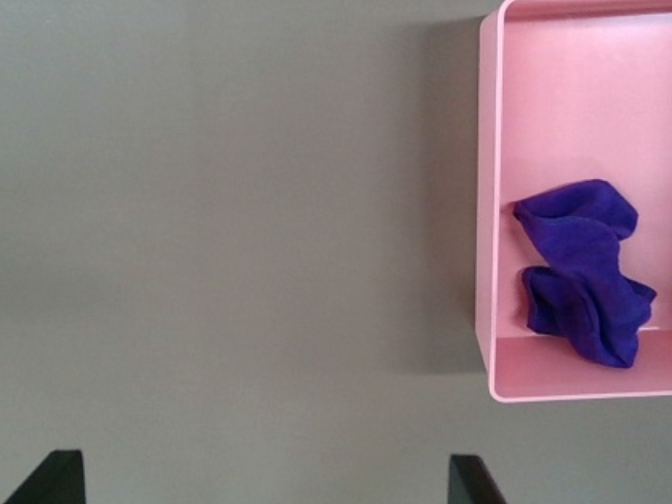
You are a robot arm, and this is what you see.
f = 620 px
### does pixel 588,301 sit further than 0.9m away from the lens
no

